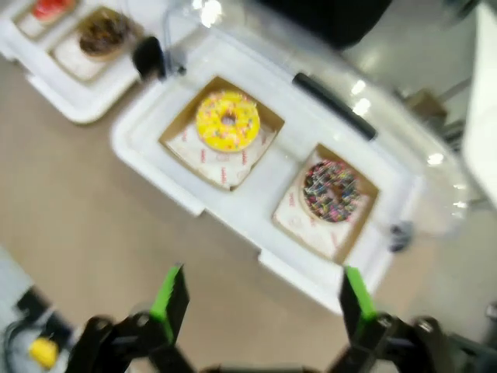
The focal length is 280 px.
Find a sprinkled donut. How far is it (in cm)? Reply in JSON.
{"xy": [330, 194], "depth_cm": 39.6}
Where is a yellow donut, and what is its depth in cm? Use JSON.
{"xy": [228, 122], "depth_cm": 40.3}
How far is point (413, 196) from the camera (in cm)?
44.5
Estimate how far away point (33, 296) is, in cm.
43.3
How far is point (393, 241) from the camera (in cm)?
39.9
